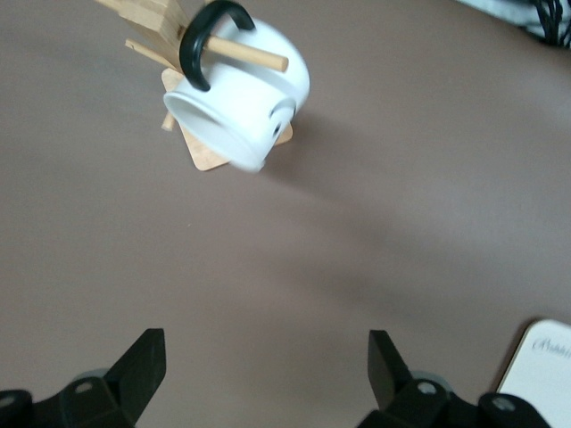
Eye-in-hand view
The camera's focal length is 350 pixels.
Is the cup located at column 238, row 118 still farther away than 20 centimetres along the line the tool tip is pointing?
No.
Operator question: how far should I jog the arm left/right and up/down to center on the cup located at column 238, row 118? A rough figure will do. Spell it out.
Left by three centimetres / up by thirteen centimetres.
